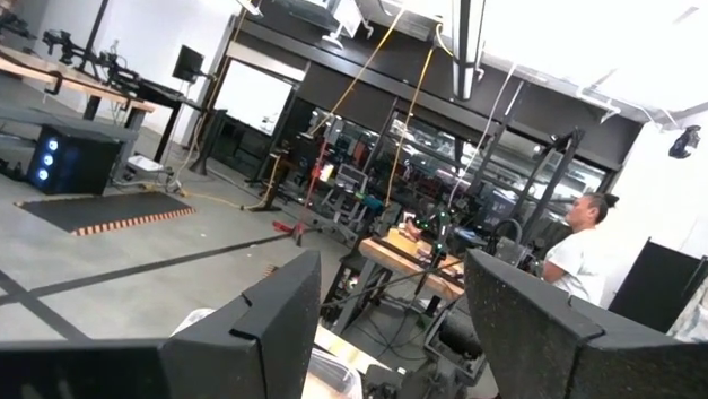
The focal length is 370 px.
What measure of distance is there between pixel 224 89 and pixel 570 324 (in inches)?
189.97

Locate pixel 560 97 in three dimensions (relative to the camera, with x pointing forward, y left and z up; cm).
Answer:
(434.3, -248.8, 122.2)

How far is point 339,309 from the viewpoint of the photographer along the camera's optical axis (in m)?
2.533

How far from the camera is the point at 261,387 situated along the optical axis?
0.061 meters

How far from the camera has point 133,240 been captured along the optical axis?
8.797 feet

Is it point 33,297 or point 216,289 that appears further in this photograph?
point 216,289

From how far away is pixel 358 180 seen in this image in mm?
4439

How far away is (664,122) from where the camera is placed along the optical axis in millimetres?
3972

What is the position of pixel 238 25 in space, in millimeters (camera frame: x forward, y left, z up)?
(4811, 1509, 2280)

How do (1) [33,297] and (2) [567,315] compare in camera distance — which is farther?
(1) [33,297]

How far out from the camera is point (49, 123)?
9.107 feet

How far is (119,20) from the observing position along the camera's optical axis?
14.412 feet

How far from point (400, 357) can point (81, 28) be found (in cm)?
493.9

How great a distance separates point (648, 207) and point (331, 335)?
15.065 ft

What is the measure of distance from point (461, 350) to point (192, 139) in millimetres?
5060

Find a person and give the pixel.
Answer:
(576, 251)

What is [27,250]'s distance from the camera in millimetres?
2074

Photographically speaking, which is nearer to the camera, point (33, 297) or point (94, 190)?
point (33, 297)
